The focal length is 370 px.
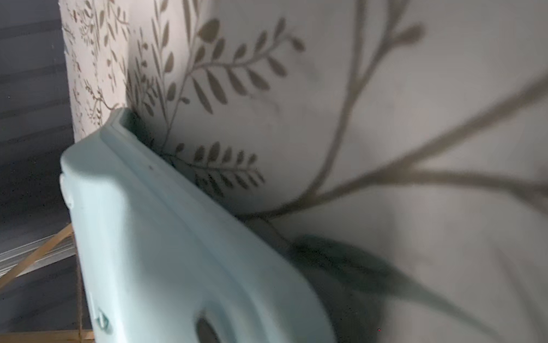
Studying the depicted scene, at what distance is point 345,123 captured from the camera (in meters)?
0.066

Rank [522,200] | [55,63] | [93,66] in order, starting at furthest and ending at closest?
1. [55,63]
2. [93,66]
3. [522,200]

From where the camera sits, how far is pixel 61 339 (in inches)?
18.79

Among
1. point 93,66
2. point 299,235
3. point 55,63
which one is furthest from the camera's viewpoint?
point 55,63

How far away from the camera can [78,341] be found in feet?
1.570

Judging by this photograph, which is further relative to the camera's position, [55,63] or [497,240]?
[55,63]

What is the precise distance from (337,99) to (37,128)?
0.447 metres

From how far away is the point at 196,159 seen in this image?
0.119m

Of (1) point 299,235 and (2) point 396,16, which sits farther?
(1) point 299,235

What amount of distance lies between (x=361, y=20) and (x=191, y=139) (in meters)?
0.072

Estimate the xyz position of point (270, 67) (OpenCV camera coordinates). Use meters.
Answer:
(-0.002, -0.020, 0.077)

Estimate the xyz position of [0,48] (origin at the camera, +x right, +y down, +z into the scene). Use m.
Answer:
(-0.235, -0.100, 0.274)

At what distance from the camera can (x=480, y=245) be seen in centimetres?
5.5

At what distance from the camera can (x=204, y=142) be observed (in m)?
0.111

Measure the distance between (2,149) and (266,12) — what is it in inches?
18.33

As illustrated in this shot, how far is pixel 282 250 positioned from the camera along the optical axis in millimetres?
92

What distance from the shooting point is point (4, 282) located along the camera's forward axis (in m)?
0.436

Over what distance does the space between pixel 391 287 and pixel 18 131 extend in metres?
0.457

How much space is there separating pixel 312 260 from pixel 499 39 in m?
0.051

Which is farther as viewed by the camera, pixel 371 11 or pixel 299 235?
pixel 299 235

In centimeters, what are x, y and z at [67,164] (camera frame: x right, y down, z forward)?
(-6.8, -0.2, 10.8)

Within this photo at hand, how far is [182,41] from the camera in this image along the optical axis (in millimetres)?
104
